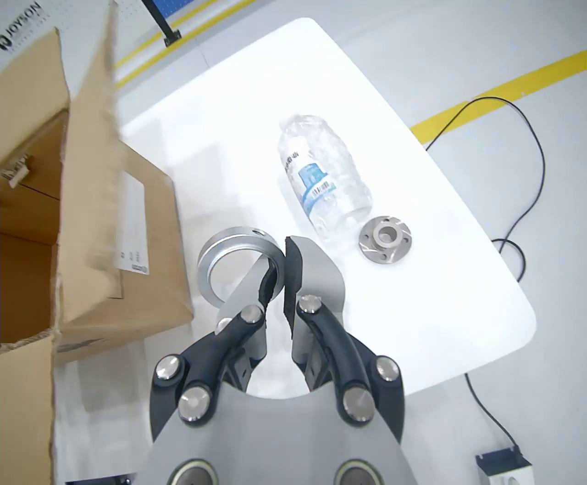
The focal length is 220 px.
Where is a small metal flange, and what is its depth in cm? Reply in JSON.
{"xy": [385, 236], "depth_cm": 24.9}
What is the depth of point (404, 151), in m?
0.275
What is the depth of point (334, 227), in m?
0.261
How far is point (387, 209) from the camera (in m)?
0.264
